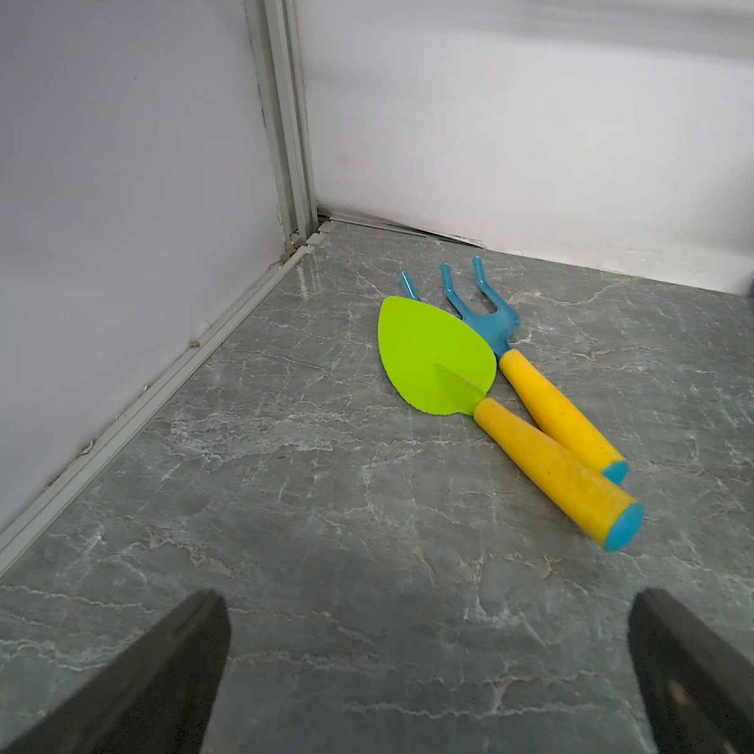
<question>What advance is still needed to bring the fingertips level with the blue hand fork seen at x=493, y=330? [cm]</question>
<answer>around 23.3 cm</answer>
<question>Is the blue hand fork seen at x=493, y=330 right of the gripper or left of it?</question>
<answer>right</answer>
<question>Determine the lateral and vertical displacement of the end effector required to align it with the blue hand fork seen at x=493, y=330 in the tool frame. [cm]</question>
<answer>5.5 cm to the right and 2.8 cm down</answer>
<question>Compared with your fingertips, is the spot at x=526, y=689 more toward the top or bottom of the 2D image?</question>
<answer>bottom</answer>
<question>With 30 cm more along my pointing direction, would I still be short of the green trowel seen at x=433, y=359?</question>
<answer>no</answer>
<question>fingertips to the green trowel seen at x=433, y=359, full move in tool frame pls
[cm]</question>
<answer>1.0 cm to the right, 3.6 cm down and 20.2 cm forward</answer>
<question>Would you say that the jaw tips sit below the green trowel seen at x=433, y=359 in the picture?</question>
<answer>yes</answer>
